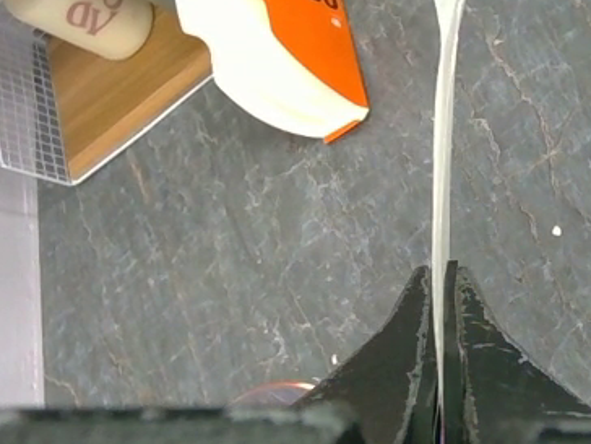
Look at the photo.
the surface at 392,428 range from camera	7.1 cm
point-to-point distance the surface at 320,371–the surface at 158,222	24.5 cm
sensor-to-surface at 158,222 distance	72.4 cm
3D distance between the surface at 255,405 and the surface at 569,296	28.1 cm
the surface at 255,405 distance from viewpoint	60.5 cm
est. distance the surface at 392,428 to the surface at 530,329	42.5 cm
